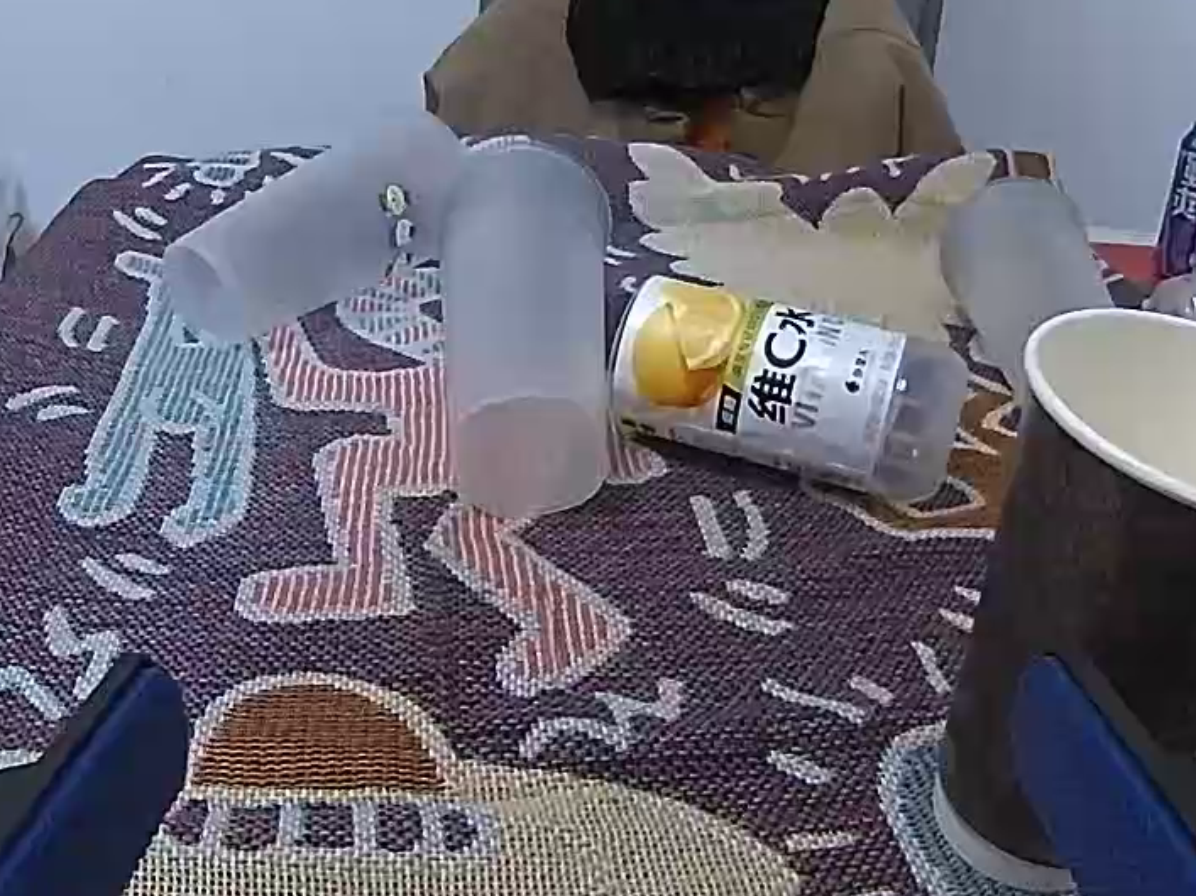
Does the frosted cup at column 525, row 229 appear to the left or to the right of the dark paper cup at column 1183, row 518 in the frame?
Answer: Left
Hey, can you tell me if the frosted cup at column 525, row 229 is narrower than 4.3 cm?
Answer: No
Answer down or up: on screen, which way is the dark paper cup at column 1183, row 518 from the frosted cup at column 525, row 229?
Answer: Down
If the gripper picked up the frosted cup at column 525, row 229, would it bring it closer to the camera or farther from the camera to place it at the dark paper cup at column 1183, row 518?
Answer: Closer
